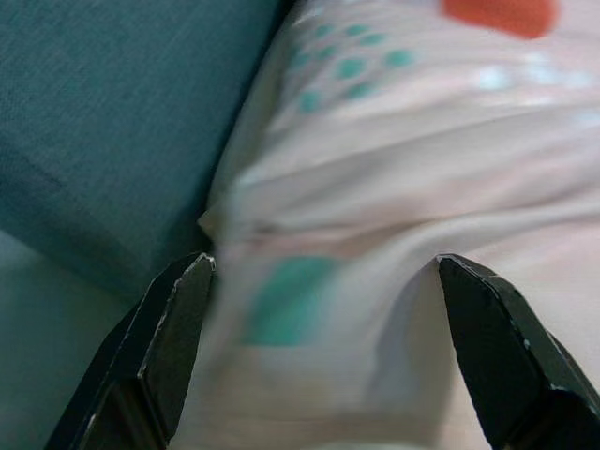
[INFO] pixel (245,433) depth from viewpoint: 10.1 cm.
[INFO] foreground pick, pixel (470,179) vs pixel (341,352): Pixel (341,352).
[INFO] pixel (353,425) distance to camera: 9.8 cm.
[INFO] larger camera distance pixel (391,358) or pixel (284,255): Pixel (284,255).
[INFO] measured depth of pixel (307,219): 12.7 cm.
